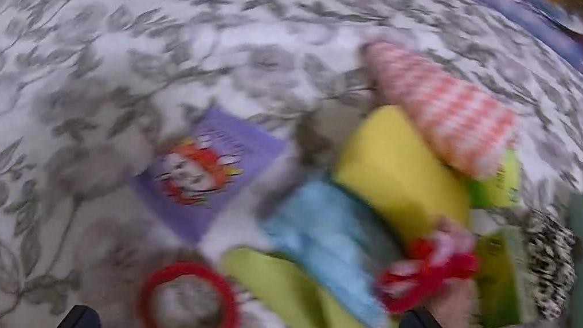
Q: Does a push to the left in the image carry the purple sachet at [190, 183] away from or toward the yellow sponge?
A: away from
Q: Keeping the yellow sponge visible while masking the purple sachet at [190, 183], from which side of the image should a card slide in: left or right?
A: left
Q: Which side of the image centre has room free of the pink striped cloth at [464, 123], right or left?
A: left
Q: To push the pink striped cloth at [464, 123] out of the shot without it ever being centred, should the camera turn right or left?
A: left
